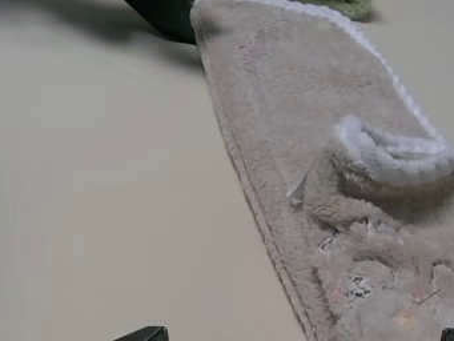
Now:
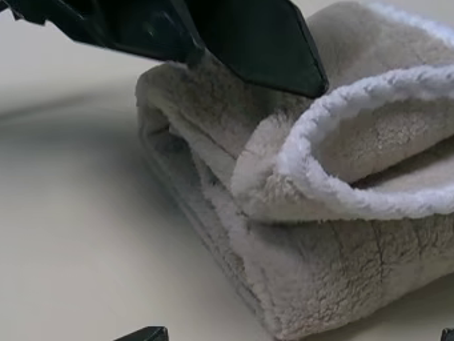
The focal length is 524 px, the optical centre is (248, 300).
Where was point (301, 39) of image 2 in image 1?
moved
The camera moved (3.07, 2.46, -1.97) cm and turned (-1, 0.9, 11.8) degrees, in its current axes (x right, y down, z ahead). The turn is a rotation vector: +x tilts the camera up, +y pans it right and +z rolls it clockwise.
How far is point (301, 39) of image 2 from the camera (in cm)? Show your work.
Same point in image 1: it moved, so can't triangulate
Depth by eye ≈ 16.7 cm
